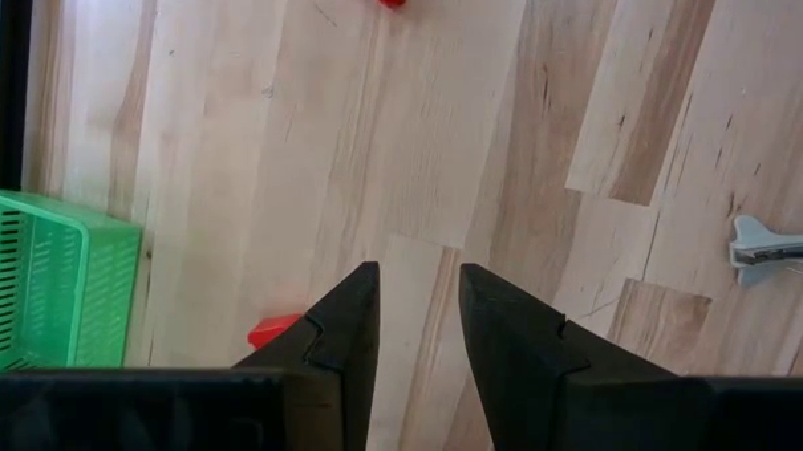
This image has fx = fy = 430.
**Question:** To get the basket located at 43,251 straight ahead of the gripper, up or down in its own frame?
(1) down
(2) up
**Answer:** 1

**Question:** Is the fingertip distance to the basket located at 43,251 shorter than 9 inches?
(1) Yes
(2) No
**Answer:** 2

